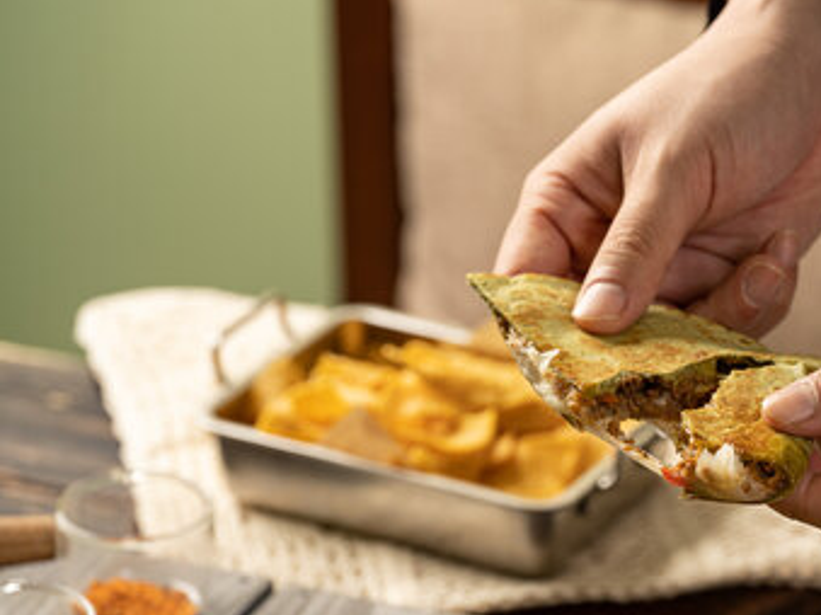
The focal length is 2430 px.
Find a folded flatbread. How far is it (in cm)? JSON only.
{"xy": [657, 388], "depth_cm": 83.7}
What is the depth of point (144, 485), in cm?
102.8
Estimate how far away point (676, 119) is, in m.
0.90
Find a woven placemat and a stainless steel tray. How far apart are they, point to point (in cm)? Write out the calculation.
Woven placemat: pixel (391, 572), depth ~ 107.0 cm
Stainless steel tray: pixel (408, 490), depth ~ 105.8 cm
Gap in the image plane ~ 3.8 cm
Depth gap = 107.0 - 105.8 = 1.2 cm
Straight-line distance = sqrt(gap in the image plane**2 + depth gap**2) = sqrt(3.8**2 + 1.2**2) = 4.0 cm
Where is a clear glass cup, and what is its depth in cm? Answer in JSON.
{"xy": [136, 545], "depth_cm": 97.4}
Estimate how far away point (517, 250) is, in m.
0.91
